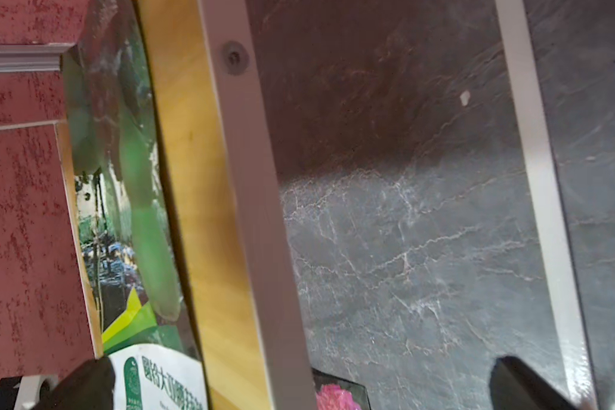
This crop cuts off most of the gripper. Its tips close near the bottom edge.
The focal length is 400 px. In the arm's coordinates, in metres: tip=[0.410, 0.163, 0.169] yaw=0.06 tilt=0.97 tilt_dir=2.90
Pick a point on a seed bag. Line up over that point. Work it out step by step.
Seed bag: at (125, 200)
Going straight down, the gripper lands at: (297, 383)
Error right in the picture ≈ -0.095 m
Error up in the picture ≈ 0.020 m
Picture right, in the arm's axes = (cos(yaw), sin(yaw)) = (cos(0.06), sin(0.06)) = (0.998, 0.060)
Picture up, in the arm's axes = (-sin(yaw), cos(yaw)) = (-0.060, 0.998)
Move = error right × picture right + error up × picture up = -0.095 × (0.998, 0.060) + 0.020 × (-0.060, 0.998) = (-0.096, 0.014) m
Goal = tip + move = (0.410, 0.163) + (-0.096, 0.014) = (0.314, 0.177) m
Distance to move = √((-0.096)² + 0.014²) = 0.097 m
Lined up already (within 0.02 m)? 0.097 ≥ 0.02, so no
